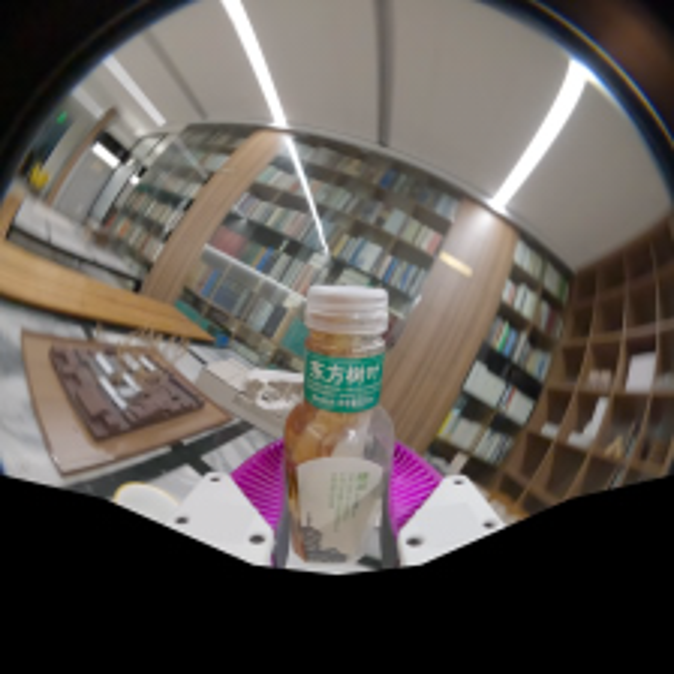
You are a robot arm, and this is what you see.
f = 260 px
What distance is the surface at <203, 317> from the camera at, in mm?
Roughly 2513 millimetres.

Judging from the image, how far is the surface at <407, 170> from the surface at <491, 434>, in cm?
Roughly 301.2 centimetres.

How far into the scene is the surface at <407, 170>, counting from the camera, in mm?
Roughly 2510 millimetres.

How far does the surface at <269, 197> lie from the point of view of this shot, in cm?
Roughly 265.3 centimetres.

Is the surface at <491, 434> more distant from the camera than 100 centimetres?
Yes.

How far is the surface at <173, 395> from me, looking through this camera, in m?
Roughly 0.565 metres.

